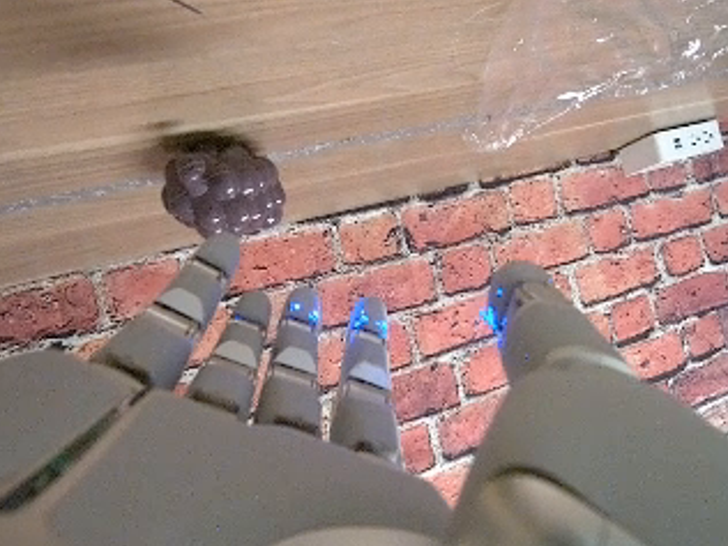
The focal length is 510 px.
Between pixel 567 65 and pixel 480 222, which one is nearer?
pixel 567 65

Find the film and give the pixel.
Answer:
(222, 185)

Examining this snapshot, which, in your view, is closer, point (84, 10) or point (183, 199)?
point (84, 10)

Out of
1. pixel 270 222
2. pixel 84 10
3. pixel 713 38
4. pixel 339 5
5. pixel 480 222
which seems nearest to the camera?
pixel 84 10

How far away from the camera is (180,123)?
0.295 m

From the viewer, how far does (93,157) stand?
30.4 cm

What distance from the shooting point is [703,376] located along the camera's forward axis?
0.893 meters

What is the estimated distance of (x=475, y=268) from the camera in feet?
2.481

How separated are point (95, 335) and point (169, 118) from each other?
1.219 feet

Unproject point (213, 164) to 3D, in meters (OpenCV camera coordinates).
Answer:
(-0.090, -0.059, 0.305)

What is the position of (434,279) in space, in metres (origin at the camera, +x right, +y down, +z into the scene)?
(0.098, 0.011, 0.729)

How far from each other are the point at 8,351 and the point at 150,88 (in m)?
0.430

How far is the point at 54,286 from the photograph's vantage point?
21.99 inches

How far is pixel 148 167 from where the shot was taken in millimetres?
343

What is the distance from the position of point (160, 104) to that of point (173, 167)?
4.7 cm

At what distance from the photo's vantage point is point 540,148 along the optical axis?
686 millimetres

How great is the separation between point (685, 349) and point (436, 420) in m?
0.485

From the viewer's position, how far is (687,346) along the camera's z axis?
888 millimetres
